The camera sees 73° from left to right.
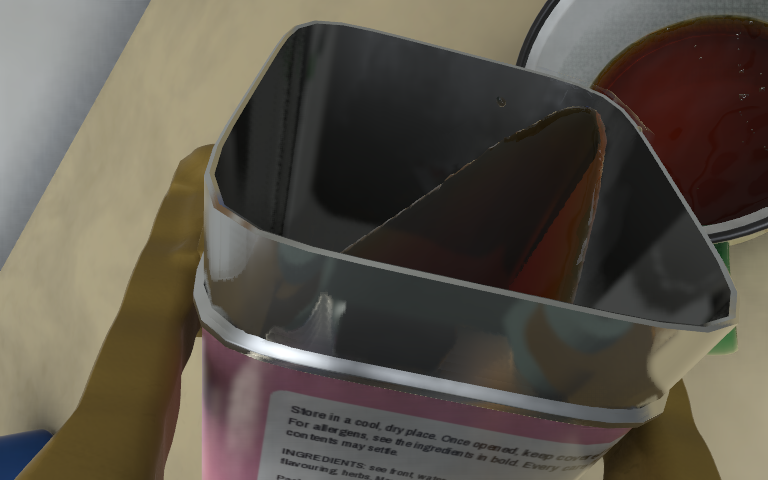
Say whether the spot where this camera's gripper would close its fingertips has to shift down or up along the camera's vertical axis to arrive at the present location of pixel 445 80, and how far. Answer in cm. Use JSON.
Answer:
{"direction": "up", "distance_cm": 3.6}

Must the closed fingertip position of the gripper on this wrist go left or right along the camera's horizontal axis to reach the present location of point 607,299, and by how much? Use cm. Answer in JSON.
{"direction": "right", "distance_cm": 3.7}

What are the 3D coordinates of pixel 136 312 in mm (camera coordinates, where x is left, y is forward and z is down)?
(39, 82, 11)

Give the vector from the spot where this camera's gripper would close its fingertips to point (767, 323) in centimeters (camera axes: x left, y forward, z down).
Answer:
(-12.9, 4.9, 3.0)

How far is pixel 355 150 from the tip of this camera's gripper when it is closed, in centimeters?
2.7

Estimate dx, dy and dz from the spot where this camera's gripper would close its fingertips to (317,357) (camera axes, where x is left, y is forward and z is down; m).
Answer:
(0.015, -0.067, 0.016)

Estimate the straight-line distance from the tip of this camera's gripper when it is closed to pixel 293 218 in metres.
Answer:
0.033

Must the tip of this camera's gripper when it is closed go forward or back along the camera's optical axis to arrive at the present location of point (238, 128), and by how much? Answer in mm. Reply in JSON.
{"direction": "back", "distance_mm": 59}

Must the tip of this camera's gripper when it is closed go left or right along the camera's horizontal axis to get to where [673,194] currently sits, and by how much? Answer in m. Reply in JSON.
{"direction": "right", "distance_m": 0.043}

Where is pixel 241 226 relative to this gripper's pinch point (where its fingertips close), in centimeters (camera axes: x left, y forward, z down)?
(2.2, -7.7, -0.1)

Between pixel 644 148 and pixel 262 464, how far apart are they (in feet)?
0.300

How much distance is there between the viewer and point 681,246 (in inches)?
3.30

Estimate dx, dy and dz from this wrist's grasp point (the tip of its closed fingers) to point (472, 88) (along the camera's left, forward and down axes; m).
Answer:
(-0.014, -0.016, -0.035)

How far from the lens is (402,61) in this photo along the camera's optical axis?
117mm

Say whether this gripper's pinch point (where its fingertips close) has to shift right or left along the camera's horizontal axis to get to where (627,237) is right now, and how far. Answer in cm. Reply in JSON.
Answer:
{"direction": "right", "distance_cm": 4.0}

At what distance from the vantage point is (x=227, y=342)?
6.9cm

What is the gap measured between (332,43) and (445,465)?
8.7cm

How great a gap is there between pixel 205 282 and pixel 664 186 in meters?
0.078

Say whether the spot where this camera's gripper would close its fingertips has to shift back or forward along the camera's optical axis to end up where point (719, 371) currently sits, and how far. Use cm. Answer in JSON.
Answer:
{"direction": "forward", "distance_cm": 5.6}

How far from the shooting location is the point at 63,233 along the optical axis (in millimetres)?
477
